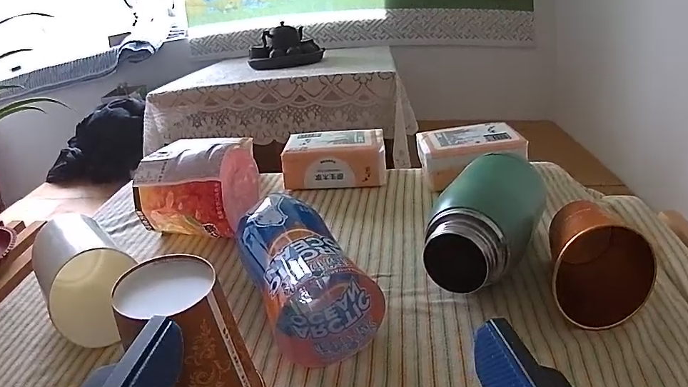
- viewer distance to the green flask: 27.0cm
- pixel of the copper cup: <600, 265>
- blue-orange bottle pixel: <311, 280>
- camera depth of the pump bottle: Not in the image
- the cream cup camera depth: 25.0cm
